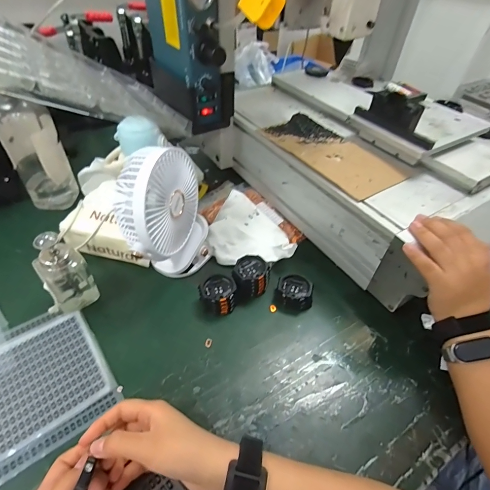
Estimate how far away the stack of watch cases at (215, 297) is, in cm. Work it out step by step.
Endpoints: (217, 274), (217, 315)
Physical size ≈ 6.2 cm
Size in pixels = 315 − 274 = 41 px
Focal length ≈ 310 px
Distance = focal length × physical size ÷ size in pixels = 310 × 6.2 ÷ 41 = 46.9 cm
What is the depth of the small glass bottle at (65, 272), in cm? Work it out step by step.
Endpoints: (47, 231), (76, 311)
Physical size ≈ 11.5 cm
Size in pixels = √((76 − 47)² + (311 − 231)²) = 85 px
Distance = focal length × physical size ÷ size in pixels = 310 × 11.5 ÷ 85 = 41.9 cm
